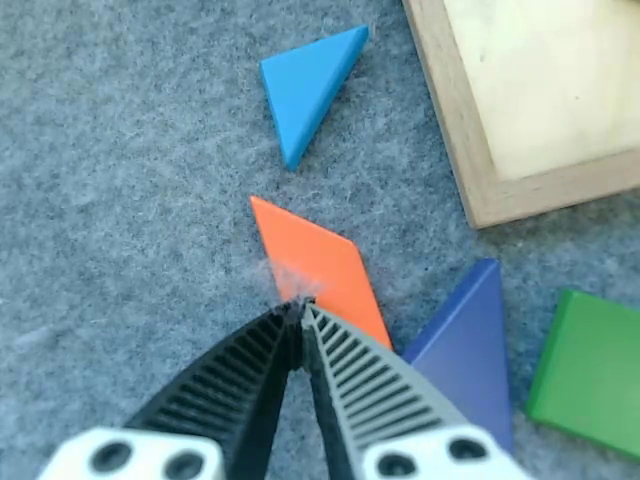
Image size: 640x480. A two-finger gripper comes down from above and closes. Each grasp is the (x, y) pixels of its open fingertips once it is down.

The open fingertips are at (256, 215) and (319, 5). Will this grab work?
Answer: No

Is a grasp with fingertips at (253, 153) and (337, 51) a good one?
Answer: No

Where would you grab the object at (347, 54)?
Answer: [[239, 57], [365, 123]]

